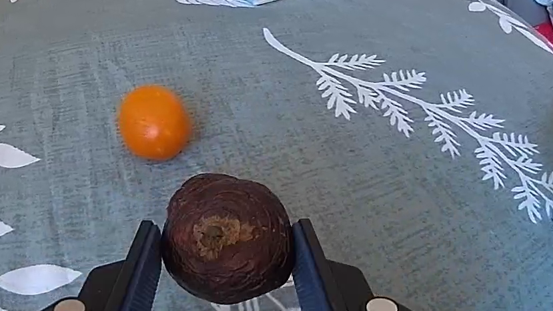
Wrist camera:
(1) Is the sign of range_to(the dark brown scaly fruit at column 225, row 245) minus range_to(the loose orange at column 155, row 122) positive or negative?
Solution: negative
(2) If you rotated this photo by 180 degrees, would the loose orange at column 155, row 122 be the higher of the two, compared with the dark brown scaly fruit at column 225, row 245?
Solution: no
